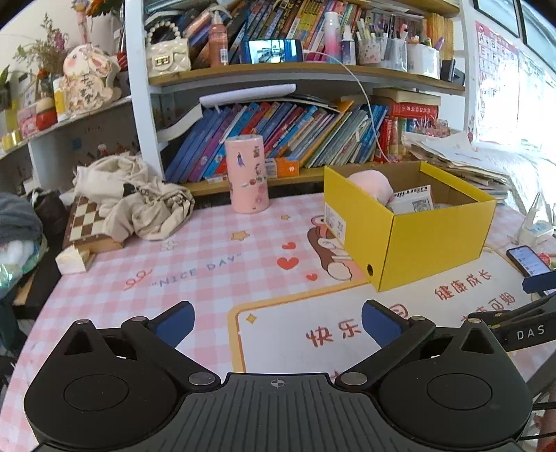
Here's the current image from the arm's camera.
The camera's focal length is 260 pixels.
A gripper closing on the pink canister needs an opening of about 3 inches.
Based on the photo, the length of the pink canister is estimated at 7 inches.
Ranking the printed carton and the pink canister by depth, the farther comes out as the pink canister.
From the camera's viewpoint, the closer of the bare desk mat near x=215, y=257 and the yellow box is the yellow box.
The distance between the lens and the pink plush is 15 inches.
